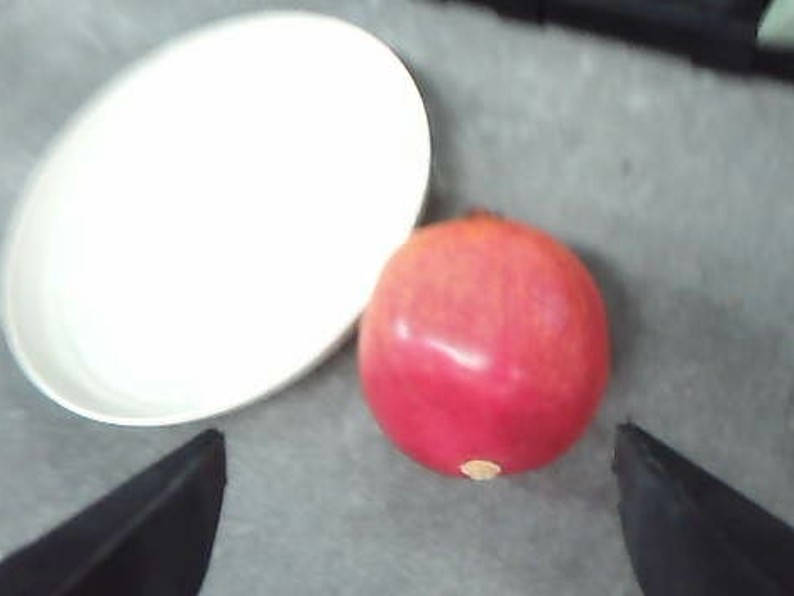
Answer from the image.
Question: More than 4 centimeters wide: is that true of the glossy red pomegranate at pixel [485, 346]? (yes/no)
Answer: yes

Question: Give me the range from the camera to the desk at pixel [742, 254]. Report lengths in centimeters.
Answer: roughly 26.3 centimeters

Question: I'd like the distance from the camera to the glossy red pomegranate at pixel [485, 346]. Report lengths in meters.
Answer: roughly 0.205 meters

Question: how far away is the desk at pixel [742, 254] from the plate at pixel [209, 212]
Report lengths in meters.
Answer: roughly 0.229 meters

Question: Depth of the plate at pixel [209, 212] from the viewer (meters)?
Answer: roughly 0.356 meters

